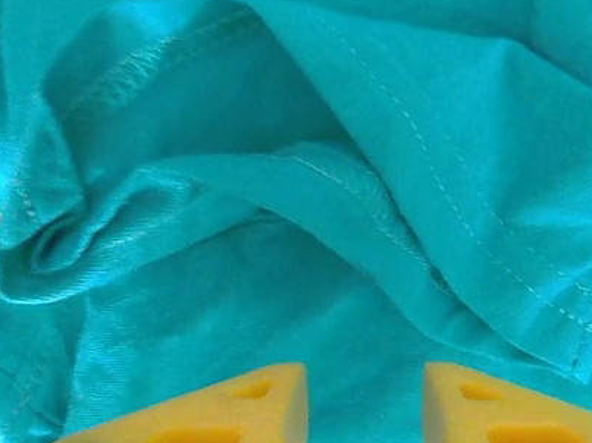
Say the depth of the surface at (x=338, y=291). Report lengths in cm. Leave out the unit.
12.7
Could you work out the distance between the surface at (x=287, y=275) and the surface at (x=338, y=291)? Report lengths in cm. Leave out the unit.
1.2
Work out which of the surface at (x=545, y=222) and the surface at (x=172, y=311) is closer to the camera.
surface at (x=545, y=222)
